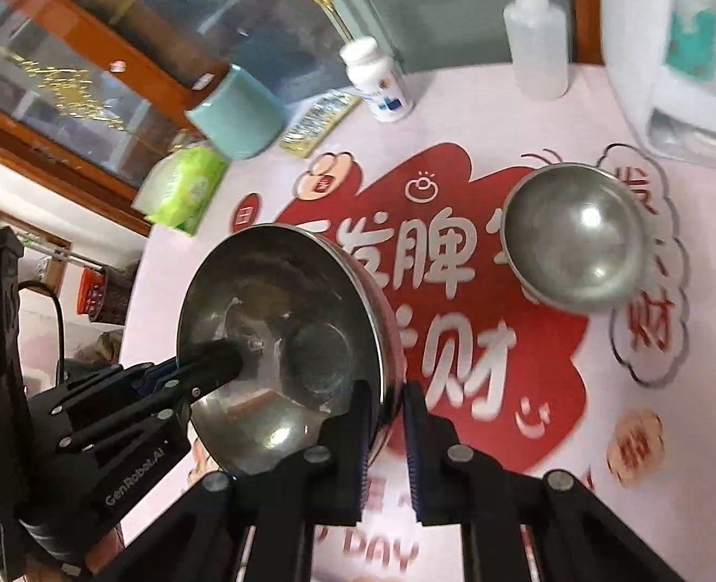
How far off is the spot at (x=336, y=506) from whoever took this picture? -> Roughly 6.6 centimeters.
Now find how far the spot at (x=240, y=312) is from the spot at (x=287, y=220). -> Roughly 22.0 centimeters.
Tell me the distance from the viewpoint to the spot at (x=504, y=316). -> Roughly 23.9 centimeters.
